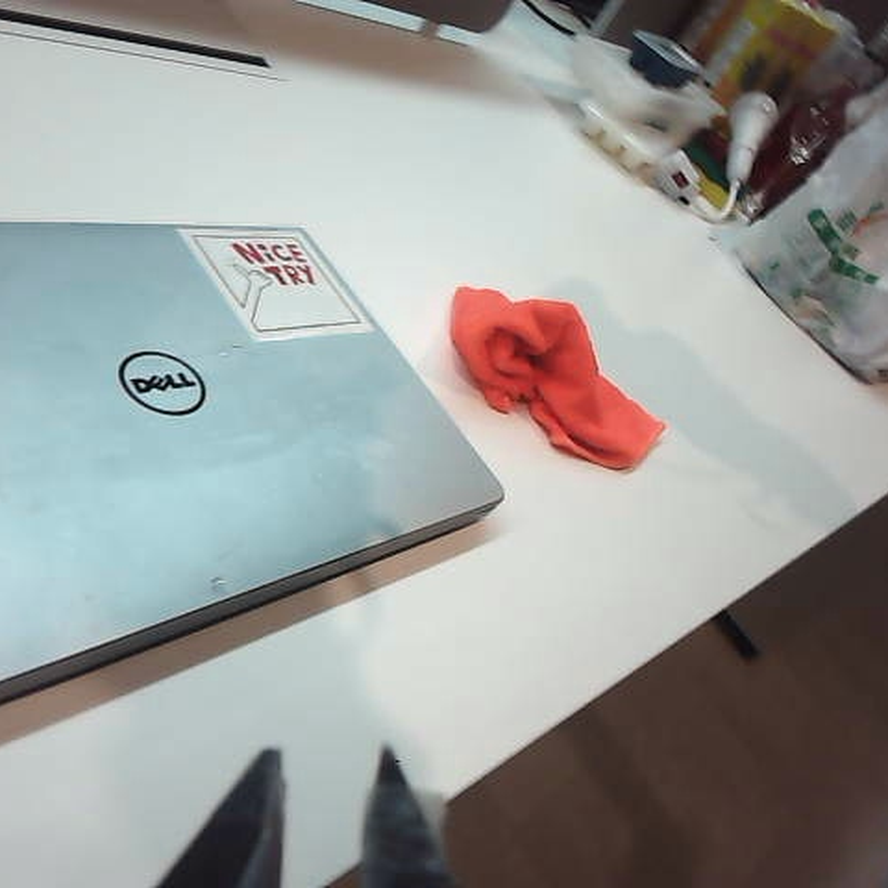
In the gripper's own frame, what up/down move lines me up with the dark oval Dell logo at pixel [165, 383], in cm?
8.9 cm down.
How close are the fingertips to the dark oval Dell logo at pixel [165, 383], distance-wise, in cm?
33.1 cm.
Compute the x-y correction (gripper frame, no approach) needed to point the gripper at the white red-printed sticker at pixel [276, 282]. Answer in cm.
7.5 cm left and 7.8 cm down.
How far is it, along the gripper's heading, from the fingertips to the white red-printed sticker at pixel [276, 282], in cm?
42.0 cm.
